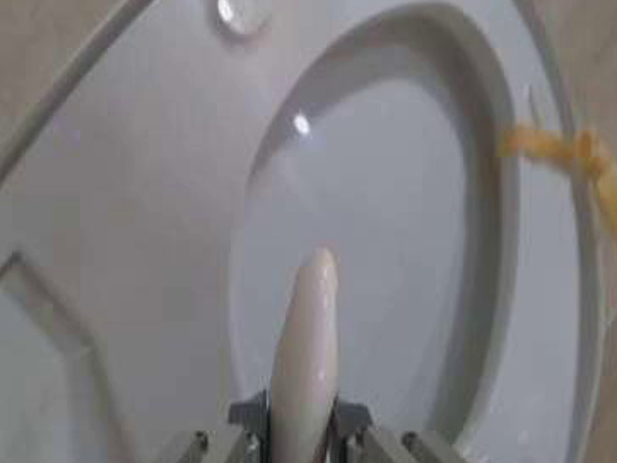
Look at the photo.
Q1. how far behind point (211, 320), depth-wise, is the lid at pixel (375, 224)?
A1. Roughly 12.9 cm.

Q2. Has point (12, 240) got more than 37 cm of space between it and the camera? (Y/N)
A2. N

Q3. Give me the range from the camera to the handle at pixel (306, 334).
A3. 17.5 cm, roughly.

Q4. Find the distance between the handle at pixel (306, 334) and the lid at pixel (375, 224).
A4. 27.3 cm

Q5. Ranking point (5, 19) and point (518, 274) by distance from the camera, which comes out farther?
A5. Point (5, 19) is the farther one.

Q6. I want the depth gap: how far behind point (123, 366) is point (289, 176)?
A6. About 9.6 cm.

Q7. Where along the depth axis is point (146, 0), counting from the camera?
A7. The depth is 30.6 cm.

